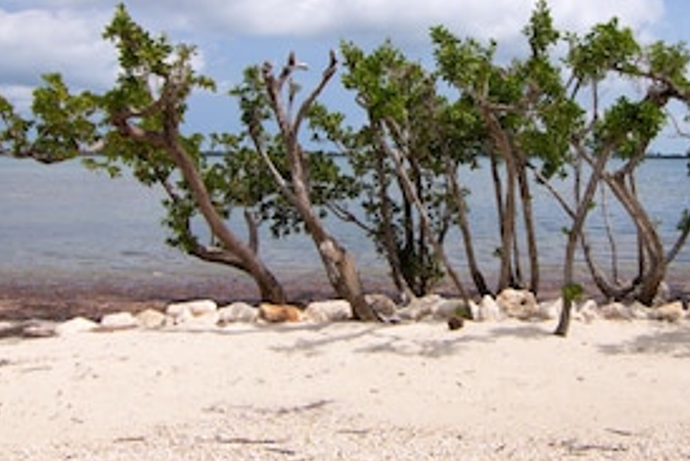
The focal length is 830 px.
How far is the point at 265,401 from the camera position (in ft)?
25.8

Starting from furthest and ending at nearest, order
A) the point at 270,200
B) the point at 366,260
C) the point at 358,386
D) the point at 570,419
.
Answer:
the point at 366,260 → the point at 270,200 → the point at 358,386 → the point at 570,419

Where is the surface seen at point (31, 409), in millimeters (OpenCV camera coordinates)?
(-2648, 1504, 7951)

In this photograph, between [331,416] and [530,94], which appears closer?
[331,416]

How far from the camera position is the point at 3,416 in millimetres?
7758

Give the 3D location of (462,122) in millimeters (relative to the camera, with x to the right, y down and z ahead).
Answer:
(1924, -1766, 13296)

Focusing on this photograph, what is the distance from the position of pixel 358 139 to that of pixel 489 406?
897 centimetres

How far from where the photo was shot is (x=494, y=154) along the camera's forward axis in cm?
1394

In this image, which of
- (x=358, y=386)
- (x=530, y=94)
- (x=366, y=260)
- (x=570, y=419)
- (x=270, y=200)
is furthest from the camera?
(x=366, y=260)

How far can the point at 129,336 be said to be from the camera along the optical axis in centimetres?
1125

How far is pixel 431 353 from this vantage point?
9446mm

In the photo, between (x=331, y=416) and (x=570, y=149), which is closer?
(x=331, y=416)

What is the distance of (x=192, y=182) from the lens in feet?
41.0

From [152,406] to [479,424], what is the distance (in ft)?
9.64

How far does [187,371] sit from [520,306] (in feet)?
17.4

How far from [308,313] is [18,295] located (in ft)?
27.5

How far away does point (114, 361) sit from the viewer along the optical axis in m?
9.70

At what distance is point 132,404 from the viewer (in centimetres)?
798

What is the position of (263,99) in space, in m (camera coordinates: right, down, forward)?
(-1.40, -2.34, 14.91)

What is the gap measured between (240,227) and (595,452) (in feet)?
97.3

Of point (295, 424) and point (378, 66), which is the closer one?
point (295, 424)

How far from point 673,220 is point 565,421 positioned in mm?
28046

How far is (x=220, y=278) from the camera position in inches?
809
